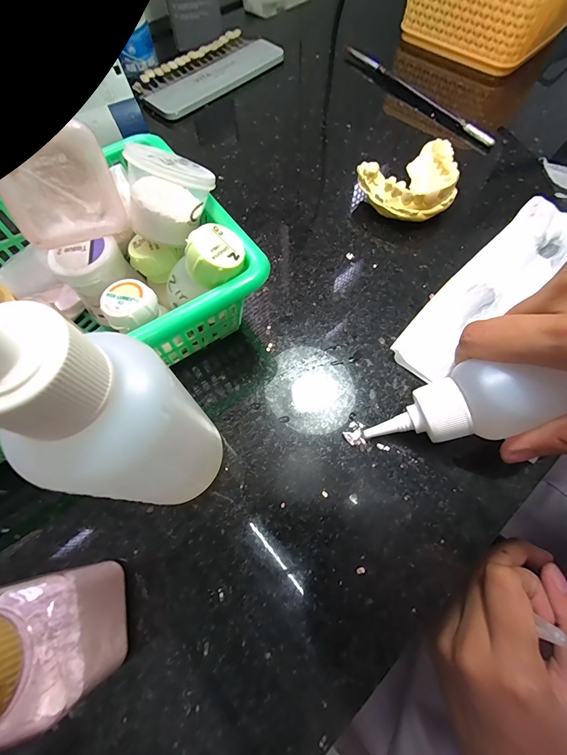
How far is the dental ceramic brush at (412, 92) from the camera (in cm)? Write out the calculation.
Edges: (346, 52), (491, 148)
Real size parallel to the image plane ~ 15.9 cm
Apparent size = sqrt((491 - 346)**2 + (148 - 52)**2) = 174 px
Focal length ~ 320 px
Depth = focal length * real size / apparent size = 320 * 15.9 / 174 = 29.2 cm
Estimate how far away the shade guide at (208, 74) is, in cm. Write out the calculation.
Edges: (145, 106), (273, 43)
Real size parallel to the image plane ~ 13.9 cm
Apparent size = sqrt((273 - 145)**2 + (106 - 43)**2) = 143 px
Depth = focal length * real size / apparent size = 320 * 13.9 / 143 = 31.1 cm
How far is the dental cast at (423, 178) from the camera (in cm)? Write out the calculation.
Edges: (365, 199), (459, 170)
Real size parallel to the image plane ~ 6.9 cm
Apparent size = sqrt((459 - 365)**2 + (199 - 170)**2) = 98 px
Depth = focal length * real size / apparent size = 320 * 6.9 / 98 = 22.5 cm
